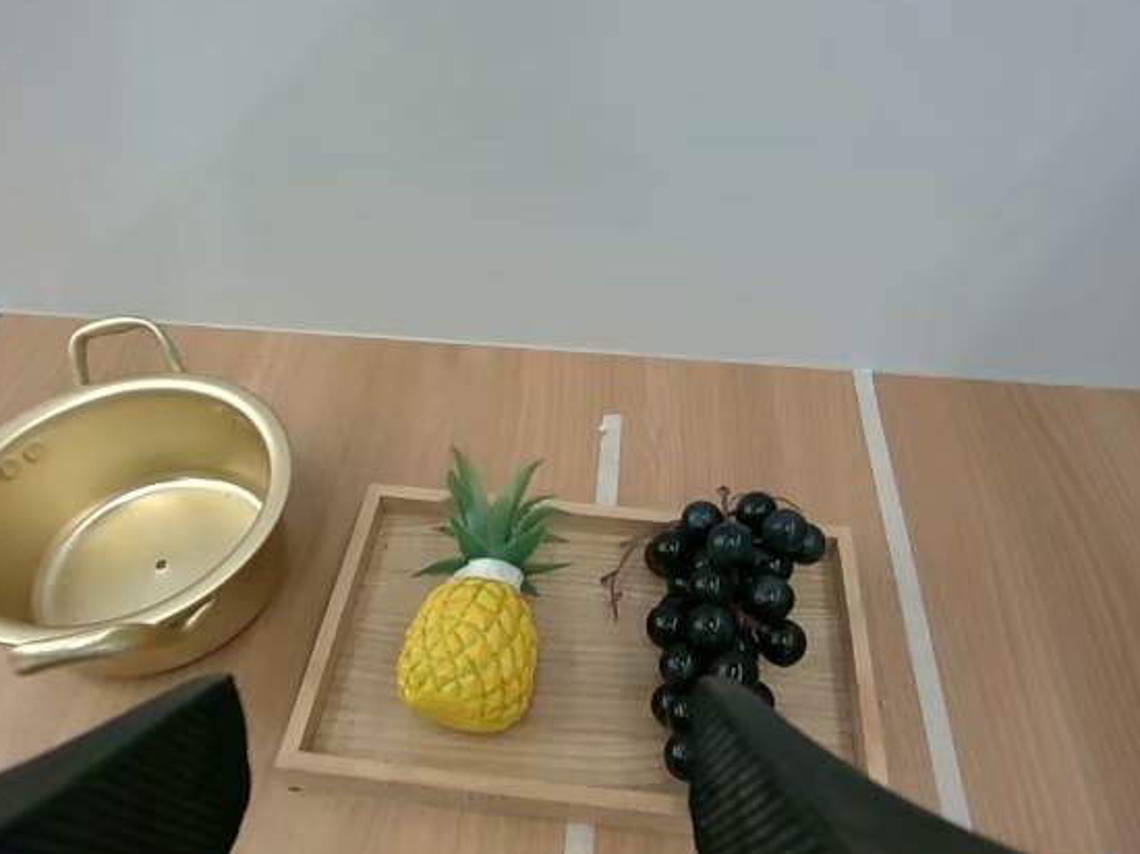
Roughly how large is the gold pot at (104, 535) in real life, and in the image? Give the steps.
Actual size ≈ 16.0 cm
Opposite edges: (0, 429), (250, 620)
Size in pixels = √((250 - 0)² + (620 - 429)²) = 315 px
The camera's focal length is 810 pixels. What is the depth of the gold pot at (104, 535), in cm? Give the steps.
Depth = focal length · actual size / size in pixels = 810 · 16.0 / 315 = 41.1 cm
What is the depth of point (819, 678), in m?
0.390
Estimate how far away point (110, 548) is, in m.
0.436
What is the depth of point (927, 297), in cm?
48.9
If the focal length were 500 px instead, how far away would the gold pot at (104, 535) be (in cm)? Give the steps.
Depth = focal length · actual size / size in pixels = 500 · 16.0 / 315 = 25.4 cm
